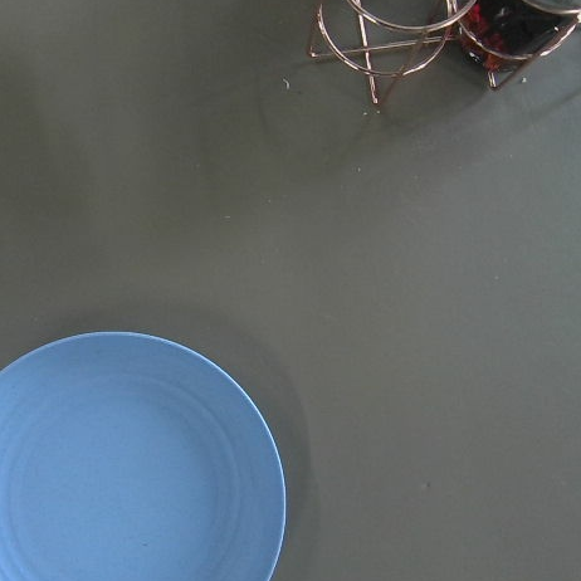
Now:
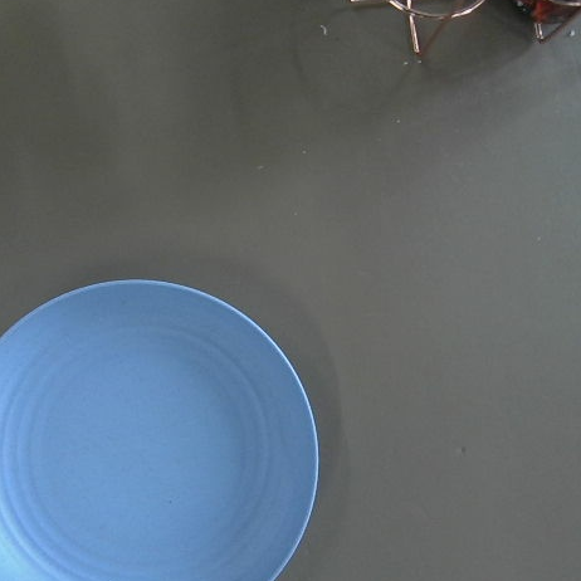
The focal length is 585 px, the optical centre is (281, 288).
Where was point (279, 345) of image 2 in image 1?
[250, 388]
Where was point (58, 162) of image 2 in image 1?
[33, 218]
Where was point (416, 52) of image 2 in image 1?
[375, 102]
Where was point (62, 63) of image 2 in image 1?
[36, 123]
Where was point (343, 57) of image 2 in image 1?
[305, 110]
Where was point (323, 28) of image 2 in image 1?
[286, 82]
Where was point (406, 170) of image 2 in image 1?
[368, 216]
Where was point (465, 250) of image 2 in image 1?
[428, 291]
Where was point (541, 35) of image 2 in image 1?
[494, 84]
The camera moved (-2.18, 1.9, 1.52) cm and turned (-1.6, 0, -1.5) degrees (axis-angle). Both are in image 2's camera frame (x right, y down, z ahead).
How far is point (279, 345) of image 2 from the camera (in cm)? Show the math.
Match in image 1: (250, 388)
Lens distortion: small
Without the rotation = (250, 388) rotated by (1.6, 0, 1.5) degrees = (248, 370)
Parallax in x = 248 - 279 = -31 px
Pixels from centre = 248 - 281 = -33 px
Depth = (focal length * move right - pixels from centre * move ahead) / parallax = (585 * (-2.18) - (-33) * 1.52) / (-31) = (-1275.3 - (-50.16)) / (-31) = -1225.14 / (-31) = 39.5 cm
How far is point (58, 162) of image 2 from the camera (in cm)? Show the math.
Match in image 1: (33, 218)
Lens distortion: small
Without the rotation = (33, 218) rotated by (1.6, 0, 1.5) degrees = (34, 195)
Parallax in y = 195 - 162 = 33 px
Pixels from centre = 195 - 288 = -93 px
Depth = (focal length * move down - pixels from centre * move ahead) / parallax = (585 * 1.9 - (-93) * 1.52) / 33 = (1111.5 - (-141.36)) / 33 = 1252.86 / 33 = 38.0 cm
